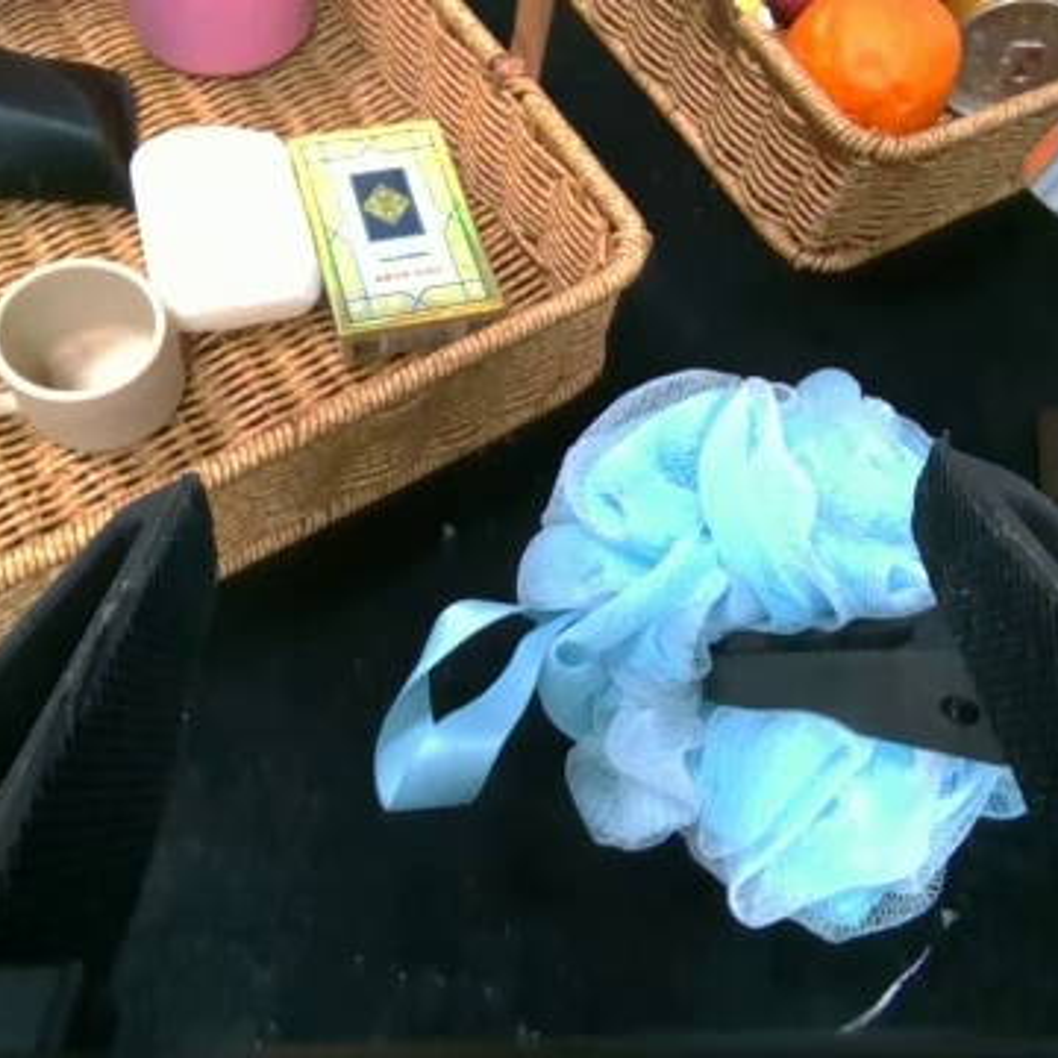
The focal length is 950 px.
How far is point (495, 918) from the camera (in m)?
0.28
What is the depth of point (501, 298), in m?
0.35
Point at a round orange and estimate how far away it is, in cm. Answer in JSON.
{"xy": [874, 45], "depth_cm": 36.1}
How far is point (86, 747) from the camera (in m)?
0.08
